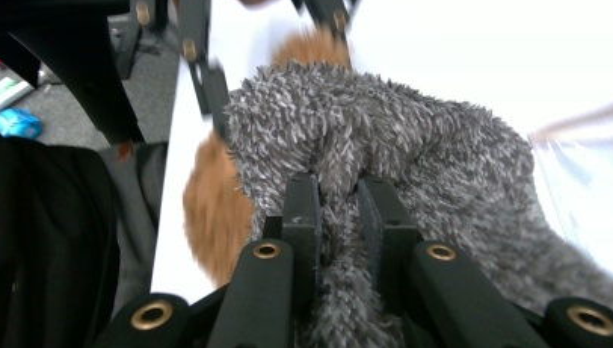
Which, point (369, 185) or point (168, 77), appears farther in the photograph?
point (168, 77)

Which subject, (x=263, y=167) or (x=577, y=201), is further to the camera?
(x=577, y=201)

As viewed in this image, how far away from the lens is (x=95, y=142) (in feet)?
3.55

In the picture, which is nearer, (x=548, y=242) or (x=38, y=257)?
(x=548, y=242)

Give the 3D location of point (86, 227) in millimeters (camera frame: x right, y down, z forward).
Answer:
(-206, 50, 302)

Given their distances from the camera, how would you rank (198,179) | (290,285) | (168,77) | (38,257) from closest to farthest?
(290,285), (198,179), (38,257), (168,77)

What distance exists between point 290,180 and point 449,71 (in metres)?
0.24

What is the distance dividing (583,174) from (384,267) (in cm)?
24.5

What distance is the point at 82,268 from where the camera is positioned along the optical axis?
0.921 ft

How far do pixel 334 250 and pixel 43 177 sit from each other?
34.8 centimetres

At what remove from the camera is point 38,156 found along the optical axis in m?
0.34

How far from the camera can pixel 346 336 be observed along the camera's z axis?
0.07 m

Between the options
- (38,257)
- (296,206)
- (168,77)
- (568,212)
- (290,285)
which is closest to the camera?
(290,285)

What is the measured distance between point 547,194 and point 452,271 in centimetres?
22.2

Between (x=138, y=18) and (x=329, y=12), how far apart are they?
3.13 inches

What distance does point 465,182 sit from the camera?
119 millimetres

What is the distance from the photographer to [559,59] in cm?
29.0

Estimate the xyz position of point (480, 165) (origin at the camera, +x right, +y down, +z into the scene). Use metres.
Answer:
(0.064, -0.003, 0.121)

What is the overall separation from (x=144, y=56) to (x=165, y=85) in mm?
182

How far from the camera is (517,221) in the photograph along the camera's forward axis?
0.357ft

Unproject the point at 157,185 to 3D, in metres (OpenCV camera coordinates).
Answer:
(-0.173, 0.013, 0.379)

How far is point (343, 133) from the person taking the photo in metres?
0.12

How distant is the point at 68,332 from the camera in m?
0.26
